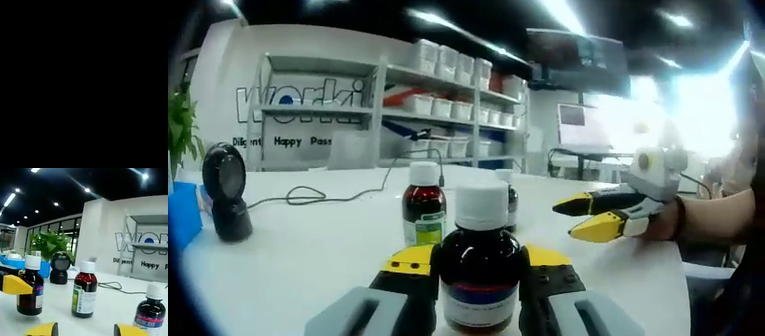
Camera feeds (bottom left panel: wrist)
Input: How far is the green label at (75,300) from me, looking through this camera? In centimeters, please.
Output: around 24.8 cm
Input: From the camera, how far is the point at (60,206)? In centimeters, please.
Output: around 465.9 cm
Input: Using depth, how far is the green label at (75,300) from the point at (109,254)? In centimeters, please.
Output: around 307.7 cm
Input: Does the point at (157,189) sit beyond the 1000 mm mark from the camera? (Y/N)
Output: Y
